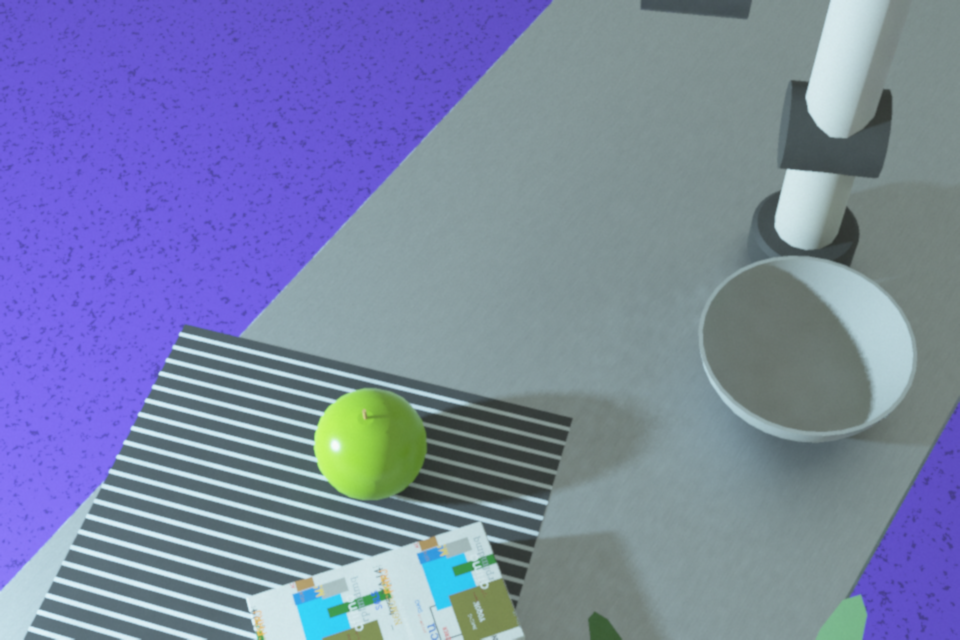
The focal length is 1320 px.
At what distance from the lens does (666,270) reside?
108.2 centimetres

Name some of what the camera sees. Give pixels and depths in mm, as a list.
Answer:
- bowl (806, 348): 1031 mm

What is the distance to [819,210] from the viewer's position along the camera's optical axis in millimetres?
1006

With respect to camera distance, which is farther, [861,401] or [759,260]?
[759,260]

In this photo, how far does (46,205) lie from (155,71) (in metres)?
0.327

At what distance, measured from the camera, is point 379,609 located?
883mm

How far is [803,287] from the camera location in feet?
3.383

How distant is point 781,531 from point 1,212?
157.2 centimetres

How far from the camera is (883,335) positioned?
3.291 ft

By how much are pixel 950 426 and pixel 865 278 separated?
3.107 feet

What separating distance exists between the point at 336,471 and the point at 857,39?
0.455 m

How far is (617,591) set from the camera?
3.037 feet

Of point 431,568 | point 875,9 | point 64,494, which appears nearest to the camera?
point 875,9

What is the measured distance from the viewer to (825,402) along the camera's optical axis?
100.3 centimetres

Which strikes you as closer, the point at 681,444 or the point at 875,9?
the point at 875,9

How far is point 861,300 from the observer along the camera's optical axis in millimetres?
1014

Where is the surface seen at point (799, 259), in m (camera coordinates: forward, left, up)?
(1.016, -0.246, 0.047)

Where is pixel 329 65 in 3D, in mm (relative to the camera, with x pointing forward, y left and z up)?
(2296, 261, 442)
